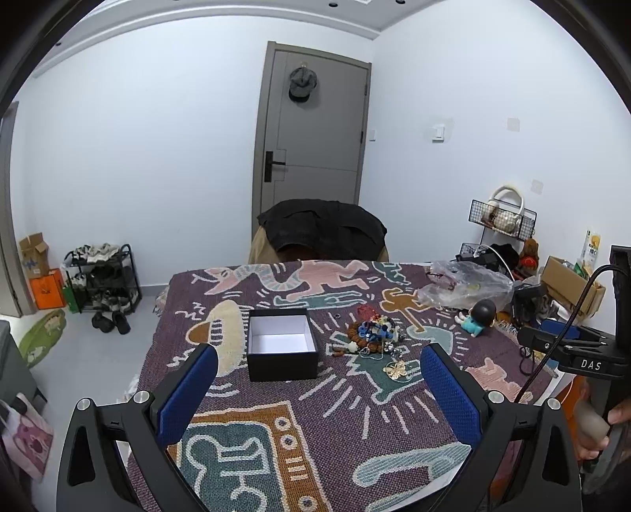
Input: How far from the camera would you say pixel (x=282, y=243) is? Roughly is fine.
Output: Maybe 80cm.
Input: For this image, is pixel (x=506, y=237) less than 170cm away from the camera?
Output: Yes
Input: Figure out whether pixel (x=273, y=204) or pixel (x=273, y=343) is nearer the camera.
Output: Closer: pixel (x=273, y=343)
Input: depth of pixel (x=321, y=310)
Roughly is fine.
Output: 54cm, roughly.
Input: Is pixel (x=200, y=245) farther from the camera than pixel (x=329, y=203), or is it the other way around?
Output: The more distant is pixel (x=200, y=245).
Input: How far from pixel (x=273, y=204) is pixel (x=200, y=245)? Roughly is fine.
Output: I'd say 65cm.
